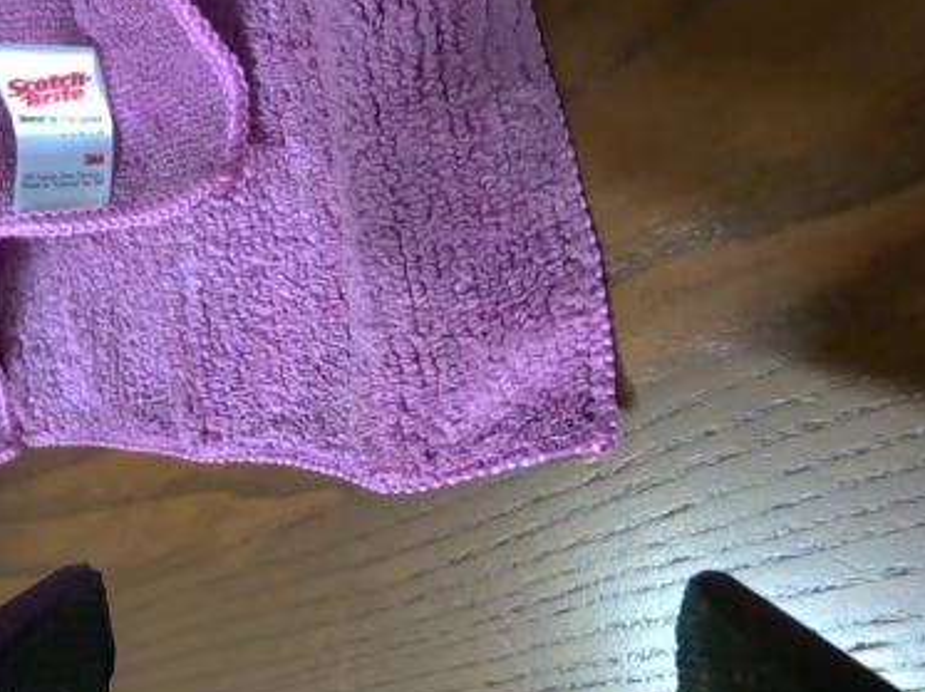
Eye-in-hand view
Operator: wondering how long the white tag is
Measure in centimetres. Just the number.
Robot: 3.2
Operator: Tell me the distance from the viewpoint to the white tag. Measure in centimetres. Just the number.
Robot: 15.9
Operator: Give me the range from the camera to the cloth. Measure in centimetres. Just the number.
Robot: 16.2
